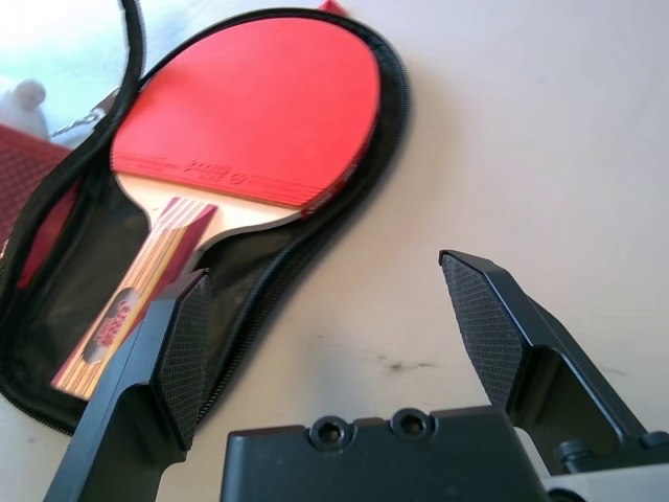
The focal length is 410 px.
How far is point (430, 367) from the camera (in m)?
0.168
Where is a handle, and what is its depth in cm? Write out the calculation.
Pixel: (180, 227)
Opposite edges: (72, 395), (198, 201)
Apparent size = √((198 − 72)² + (395 − 201)²) = 231 px
True size ≈ 10.0 cm
Distance from the camera = focal length × true size ÷ apparent size = 410 × 10.0 ÷ 231 = 17.7 cm
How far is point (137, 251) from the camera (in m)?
0.210
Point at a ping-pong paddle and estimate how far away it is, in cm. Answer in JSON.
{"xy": [252, 126], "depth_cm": 22.2}
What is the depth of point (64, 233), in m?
0.223
